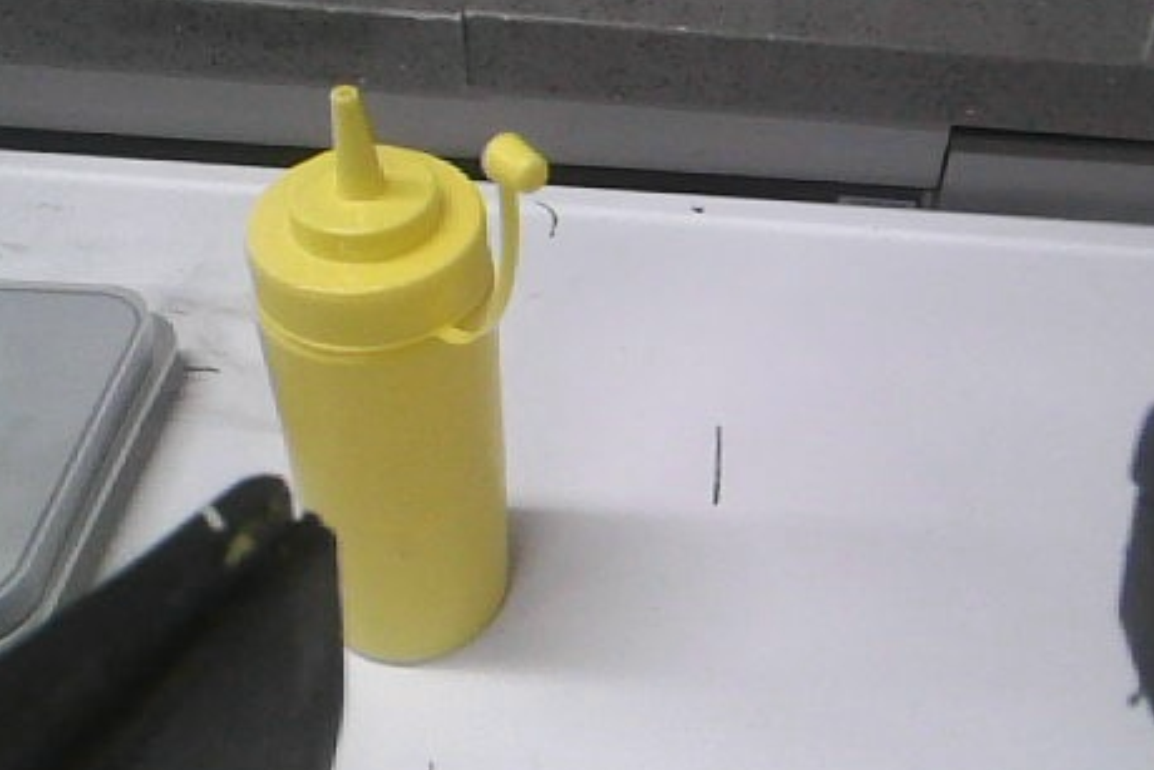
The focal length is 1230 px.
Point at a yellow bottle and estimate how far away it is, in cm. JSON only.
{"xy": [380, 294], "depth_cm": 29.9}
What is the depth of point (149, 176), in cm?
58.9
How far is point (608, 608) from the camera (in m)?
0.420
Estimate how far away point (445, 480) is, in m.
0.351
